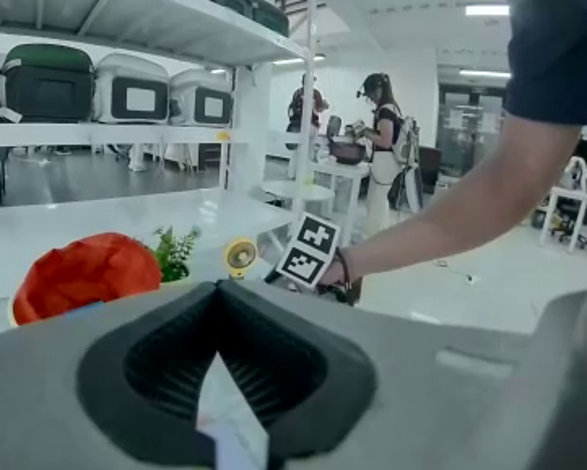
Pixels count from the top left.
Of point (x=265, y=218) and the container at (x=88, y=275), the camera is farther from point (x=265, y=218).
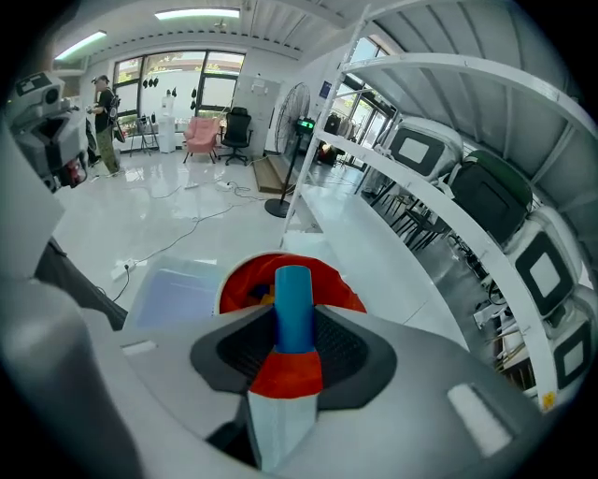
Of point (x=192, y=299) and the blue cylinder block at (x=292, y=303), the camera is farther from point (x=192, y=299).
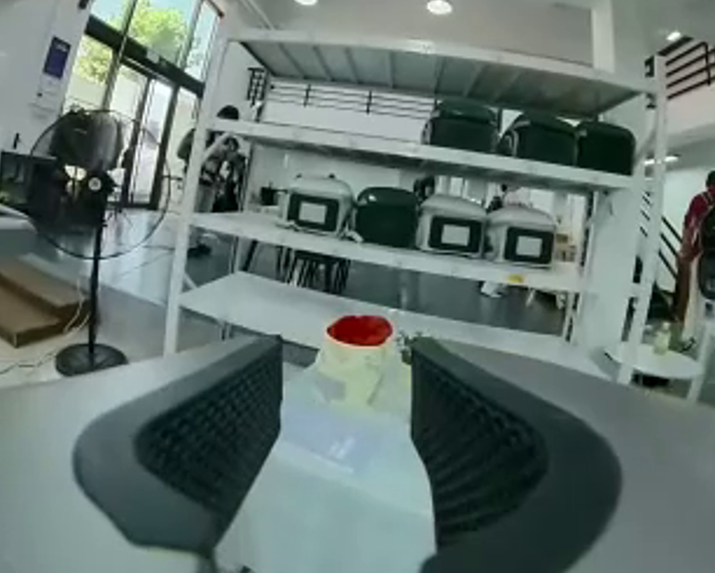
Of point (x=342, y=443) and the container at (x=358, y=333), the camera is farther from the container at (x=358, y=333).
